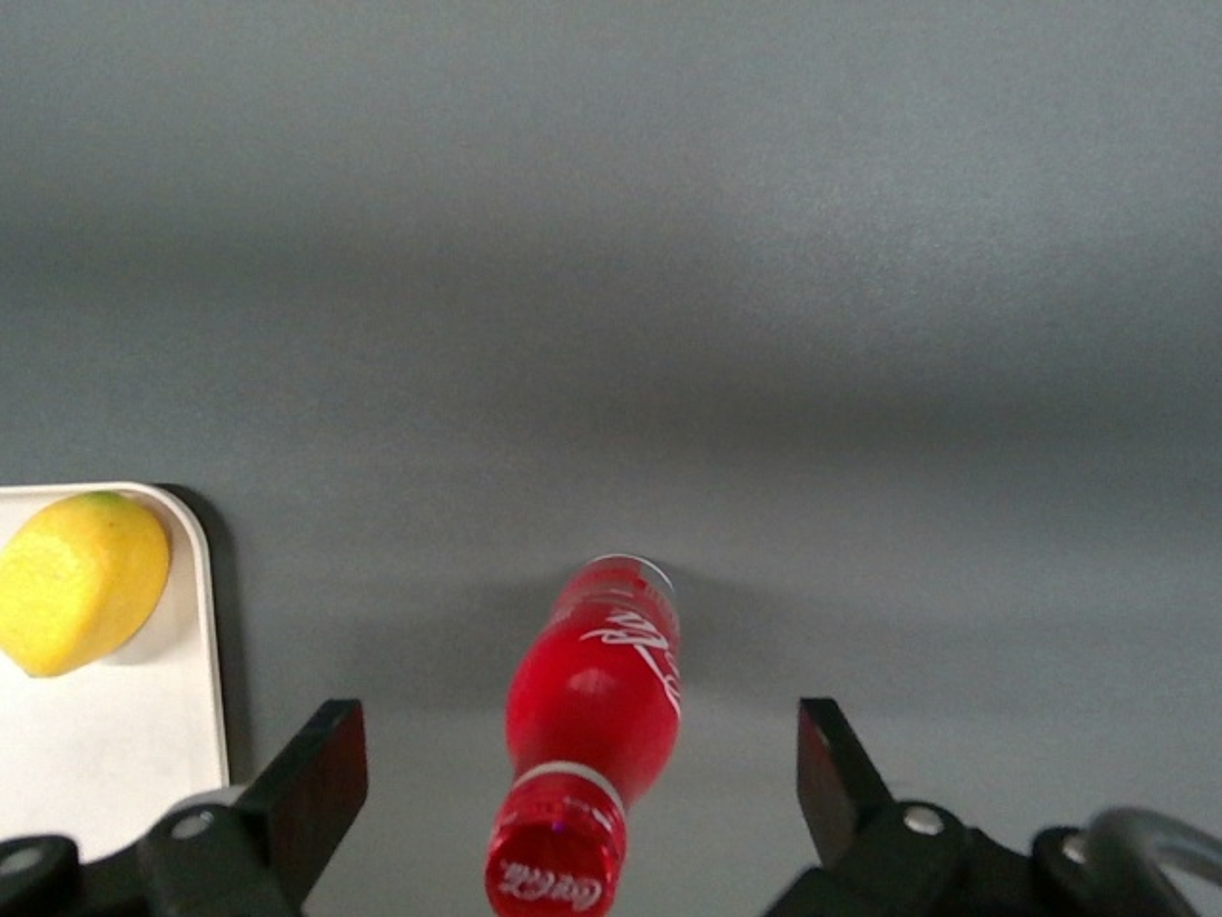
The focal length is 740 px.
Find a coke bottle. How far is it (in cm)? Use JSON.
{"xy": [589, 705], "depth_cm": 17.9}
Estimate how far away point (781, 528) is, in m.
0.311
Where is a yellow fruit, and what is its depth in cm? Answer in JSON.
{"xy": [77, 579], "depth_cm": 27.9}
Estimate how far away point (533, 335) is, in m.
0.312
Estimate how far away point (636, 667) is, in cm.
19.3
